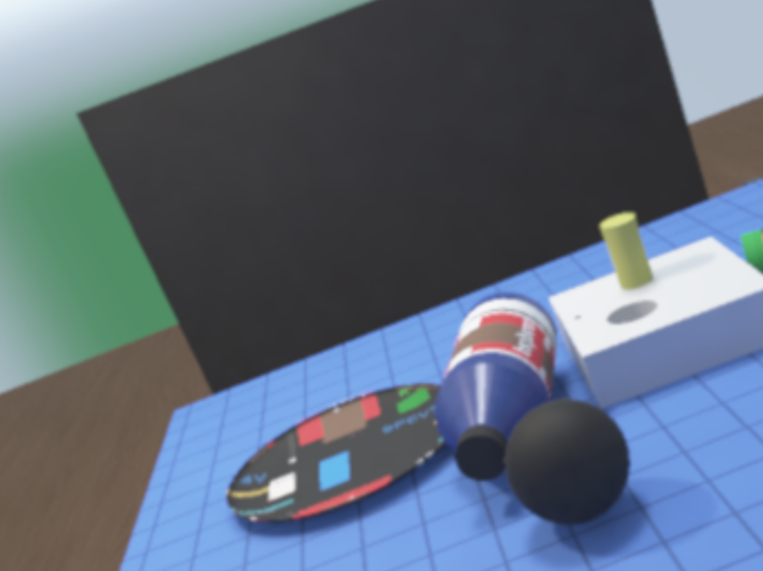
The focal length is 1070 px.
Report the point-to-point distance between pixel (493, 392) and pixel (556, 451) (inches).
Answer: 3.9 inches
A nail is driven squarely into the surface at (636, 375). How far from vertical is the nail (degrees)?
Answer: 90°
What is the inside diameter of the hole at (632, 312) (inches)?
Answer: 1.4 inches
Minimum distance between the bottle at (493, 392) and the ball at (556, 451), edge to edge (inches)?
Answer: 0.5 inches
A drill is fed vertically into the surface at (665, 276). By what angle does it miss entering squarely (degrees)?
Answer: 1°
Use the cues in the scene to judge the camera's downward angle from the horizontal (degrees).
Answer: 14°
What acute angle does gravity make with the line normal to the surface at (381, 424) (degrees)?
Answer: 0°
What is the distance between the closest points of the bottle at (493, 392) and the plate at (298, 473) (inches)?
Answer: 0.3 inches
